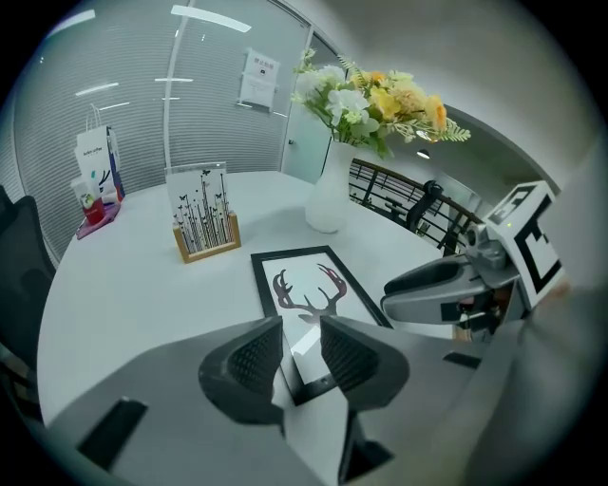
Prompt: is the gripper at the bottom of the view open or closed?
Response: Partly open

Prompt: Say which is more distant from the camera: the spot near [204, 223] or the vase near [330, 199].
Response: the vase

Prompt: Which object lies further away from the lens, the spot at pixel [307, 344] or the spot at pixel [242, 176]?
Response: the spot at pixel [242, 176]

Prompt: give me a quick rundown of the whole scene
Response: A white table holds a black frame with an antler print, a clear panel with a plant design in a wooden base, and a white vase of white and yellow flowers. A paper bag and some small items sit at the far left edge, and a second gripper with a black-and-white marker comes in from the right. Behind are glass partitions with blinds, a dark railing and office chairs.

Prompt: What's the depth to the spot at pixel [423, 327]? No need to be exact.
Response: 17 centimeters

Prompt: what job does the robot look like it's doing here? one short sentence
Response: It looks to be handling or positioning a black picture frame on the white table.

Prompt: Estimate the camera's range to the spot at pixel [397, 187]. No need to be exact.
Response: 321 centimeters

